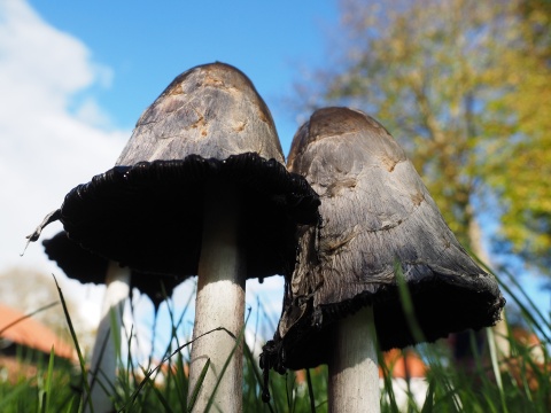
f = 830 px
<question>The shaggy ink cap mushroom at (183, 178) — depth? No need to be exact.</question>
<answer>7 in.</answer>
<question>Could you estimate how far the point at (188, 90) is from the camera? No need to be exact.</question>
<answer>7 in.</answer>
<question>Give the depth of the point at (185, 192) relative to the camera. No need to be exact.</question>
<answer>8 in.</answer>
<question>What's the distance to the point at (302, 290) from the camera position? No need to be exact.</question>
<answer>7 in.</answer>
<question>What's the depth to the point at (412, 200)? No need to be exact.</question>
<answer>7 in.</answer>
